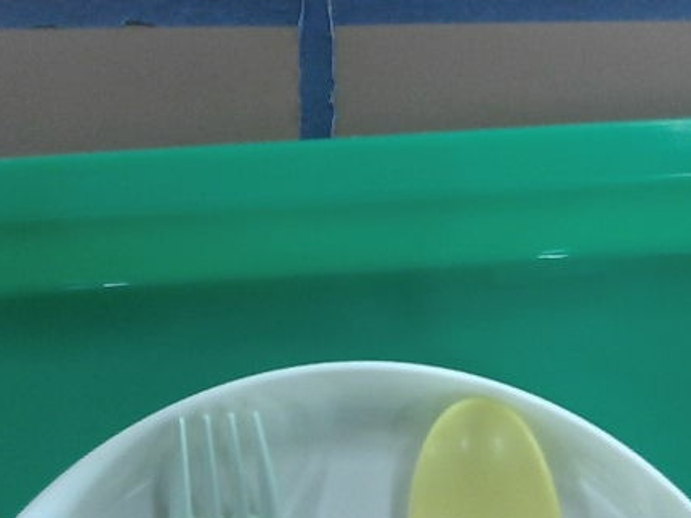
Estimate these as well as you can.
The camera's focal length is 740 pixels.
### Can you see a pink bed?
Nope

